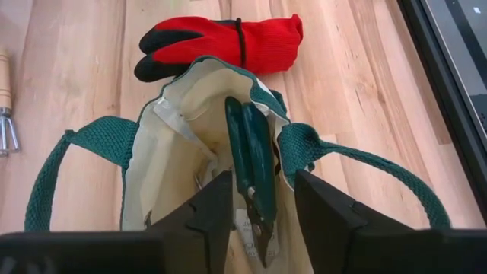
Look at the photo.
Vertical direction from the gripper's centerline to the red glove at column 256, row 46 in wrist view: up
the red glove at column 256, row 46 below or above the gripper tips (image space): above
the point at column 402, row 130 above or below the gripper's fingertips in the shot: above
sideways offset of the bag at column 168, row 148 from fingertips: left: 6.0 cm
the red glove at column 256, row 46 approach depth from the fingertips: 19.4 cm
